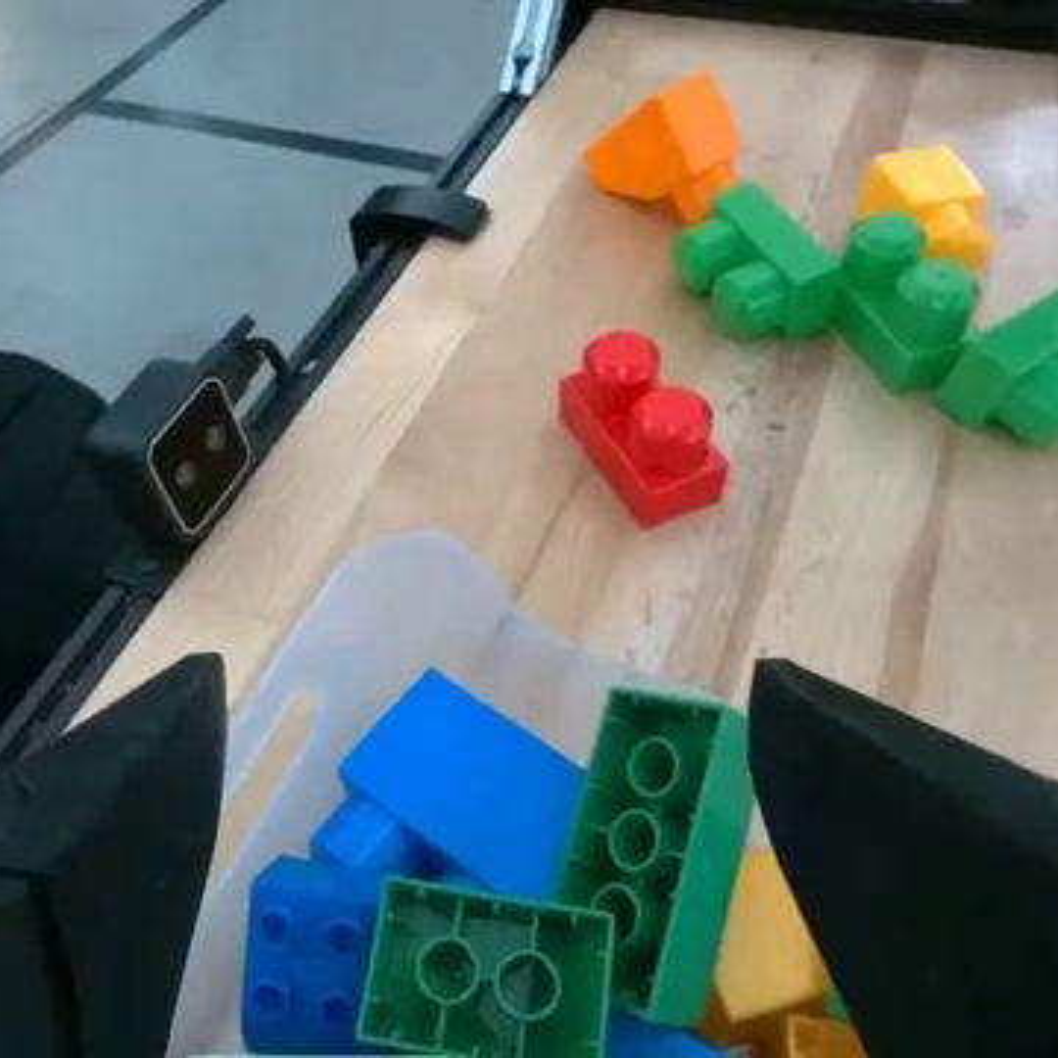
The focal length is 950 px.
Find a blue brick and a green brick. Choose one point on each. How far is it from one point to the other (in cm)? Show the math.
Blue brick: pixel (312, 897), depth ≈ 20.7 cm
Green brick: pixel (665, 818), depth ≈ 20.1 cm
Gap across the image ≈ 7.8 cm
Depth gap = 20.7 - 20.1 = 0.6 cm
Distance = √(gap across the image² + depth gap²) = √(7.8² + 0.6²) = 7.8 cm
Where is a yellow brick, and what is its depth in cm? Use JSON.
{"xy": [768, 980], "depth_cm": 19.8}
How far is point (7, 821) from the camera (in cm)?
6.7
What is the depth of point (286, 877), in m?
0.214
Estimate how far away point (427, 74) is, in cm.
220.0
